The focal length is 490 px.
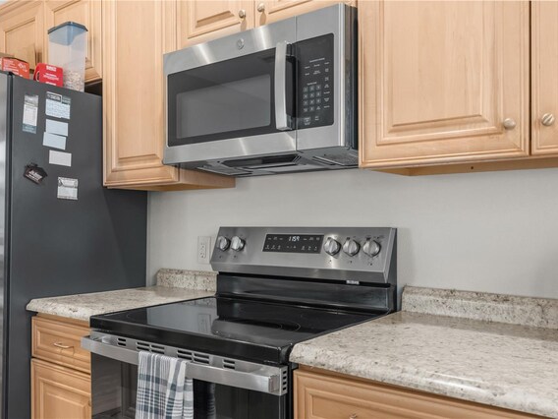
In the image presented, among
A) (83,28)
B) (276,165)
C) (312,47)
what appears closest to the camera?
(312,47)

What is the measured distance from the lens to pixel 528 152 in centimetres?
115

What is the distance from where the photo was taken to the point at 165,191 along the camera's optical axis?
7.68ft

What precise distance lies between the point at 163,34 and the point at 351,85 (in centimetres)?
86

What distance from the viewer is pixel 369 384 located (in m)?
1.06

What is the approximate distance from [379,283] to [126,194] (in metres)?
1.27

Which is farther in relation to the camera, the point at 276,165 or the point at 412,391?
the point at 276,165

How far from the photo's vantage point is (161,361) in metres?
1.35

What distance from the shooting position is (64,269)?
200cm

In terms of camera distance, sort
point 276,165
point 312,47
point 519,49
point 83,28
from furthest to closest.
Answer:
point 83,28 → point 276,165 → point 312,47 → point 519,49

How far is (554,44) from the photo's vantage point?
1099 mm

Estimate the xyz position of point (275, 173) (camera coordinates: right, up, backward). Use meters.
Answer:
(-0.01, 0.14, -1.95)

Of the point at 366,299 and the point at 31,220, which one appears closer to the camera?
the point at 366,299

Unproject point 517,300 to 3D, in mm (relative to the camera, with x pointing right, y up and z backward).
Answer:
(683, -260, -1392)

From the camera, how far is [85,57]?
2.16m

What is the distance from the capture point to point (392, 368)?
100 cm

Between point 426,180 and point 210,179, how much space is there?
34.6 inches

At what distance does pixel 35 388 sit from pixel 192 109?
1.20 meters

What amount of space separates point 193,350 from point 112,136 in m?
1.13

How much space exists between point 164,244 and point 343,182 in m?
0.99

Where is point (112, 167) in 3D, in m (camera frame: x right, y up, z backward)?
(-0.70, 0.18, -2.09)

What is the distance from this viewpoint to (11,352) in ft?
6.04

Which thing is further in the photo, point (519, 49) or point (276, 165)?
point (276, 165)
